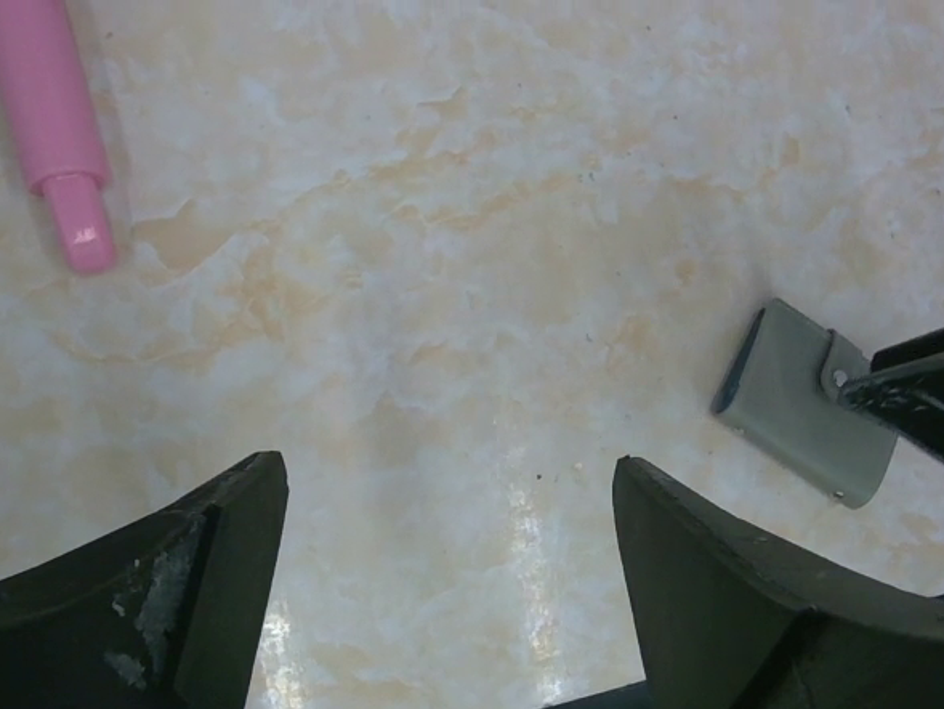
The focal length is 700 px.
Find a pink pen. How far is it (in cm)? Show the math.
Pixel: (61, 177)
Endpoints: (16, 141), (94, 119)
Apparent size = √((94 - 16)² + (141 - 119)²) = 81 px
True size ≈ 3.1 cm
Depth = focal length × true size / apparent size = 700 × 3.1 / 81 = 26.8 cm
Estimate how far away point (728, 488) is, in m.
0.378
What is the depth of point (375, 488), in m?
0.323
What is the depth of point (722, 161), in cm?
39.9
